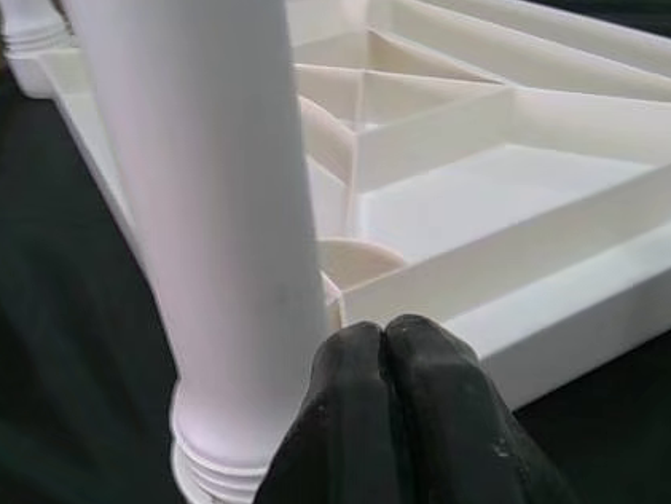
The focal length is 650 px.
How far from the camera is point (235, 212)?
4.58 inches

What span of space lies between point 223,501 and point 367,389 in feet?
0.30

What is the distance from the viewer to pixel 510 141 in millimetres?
337

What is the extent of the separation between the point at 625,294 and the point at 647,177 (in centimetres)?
5.8

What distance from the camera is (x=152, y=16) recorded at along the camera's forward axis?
10.0 centimetres

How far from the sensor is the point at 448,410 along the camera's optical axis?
65mm

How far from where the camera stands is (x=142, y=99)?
106 millimetres

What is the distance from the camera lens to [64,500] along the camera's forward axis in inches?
7.89

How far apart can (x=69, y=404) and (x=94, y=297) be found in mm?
65

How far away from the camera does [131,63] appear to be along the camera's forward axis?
104 millimetres

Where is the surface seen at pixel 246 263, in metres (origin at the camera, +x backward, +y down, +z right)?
(-0.122, 0.002, -0.017)

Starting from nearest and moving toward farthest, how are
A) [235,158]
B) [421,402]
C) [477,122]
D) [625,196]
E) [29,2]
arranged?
1. [421,402]
2. [235,158]
3. [625,196]
4. [477,122]
5. [29,2]

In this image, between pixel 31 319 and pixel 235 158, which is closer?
pixel 235 158

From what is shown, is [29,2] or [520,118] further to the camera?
[29,2]

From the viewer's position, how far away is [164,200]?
115mm

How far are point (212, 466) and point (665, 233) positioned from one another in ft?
0.60

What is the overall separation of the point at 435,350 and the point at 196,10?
0.205 feet

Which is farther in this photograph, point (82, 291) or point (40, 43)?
point (40, 43)

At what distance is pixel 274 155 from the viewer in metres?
0.12

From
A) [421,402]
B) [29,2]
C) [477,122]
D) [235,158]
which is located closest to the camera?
[421,402]

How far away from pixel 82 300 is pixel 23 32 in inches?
10.36

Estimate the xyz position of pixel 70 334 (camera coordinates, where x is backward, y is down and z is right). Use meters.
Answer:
(-0.271, 0.035, -0.111)

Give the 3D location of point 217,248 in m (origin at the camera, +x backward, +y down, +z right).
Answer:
(-0.119, -0.001, -0.021)
